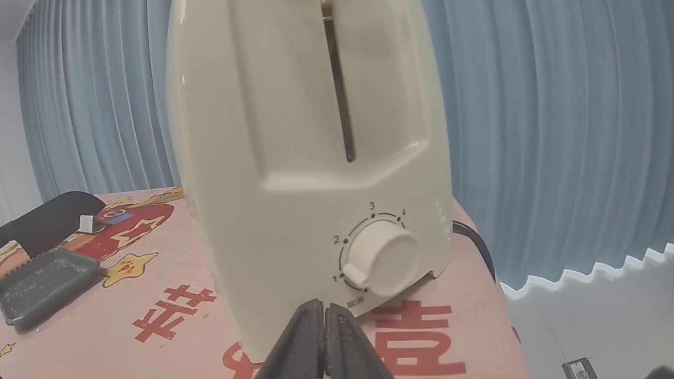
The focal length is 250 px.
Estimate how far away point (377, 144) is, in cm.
9.8
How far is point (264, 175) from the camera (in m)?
0.077
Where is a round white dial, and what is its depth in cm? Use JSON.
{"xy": [381, 261], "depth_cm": 8.4}
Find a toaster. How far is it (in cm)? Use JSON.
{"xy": [306, 113], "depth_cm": 8.1}
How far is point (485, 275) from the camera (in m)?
0.123
